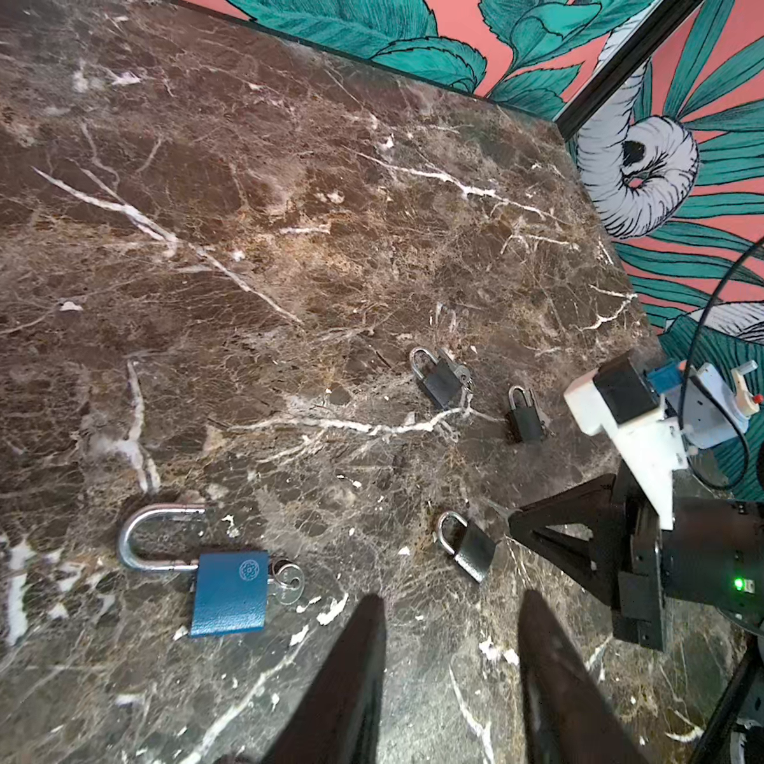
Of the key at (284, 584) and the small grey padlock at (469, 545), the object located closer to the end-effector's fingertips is the key.
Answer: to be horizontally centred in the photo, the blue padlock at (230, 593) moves right.
